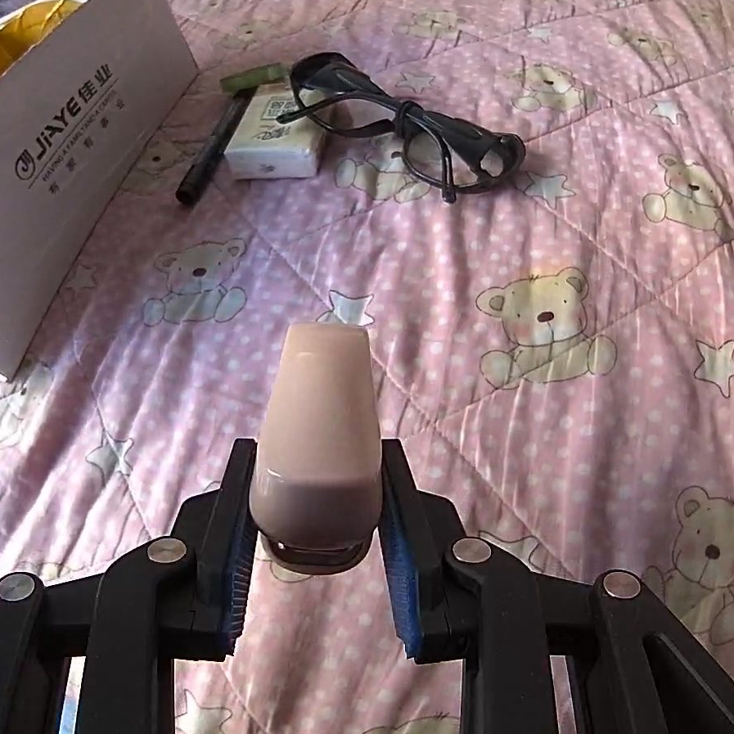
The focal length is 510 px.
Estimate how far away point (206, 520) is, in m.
0.089
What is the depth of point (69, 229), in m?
0.294
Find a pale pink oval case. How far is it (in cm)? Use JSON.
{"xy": [318, 412], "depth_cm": 9.9}
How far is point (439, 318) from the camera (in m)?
0.217
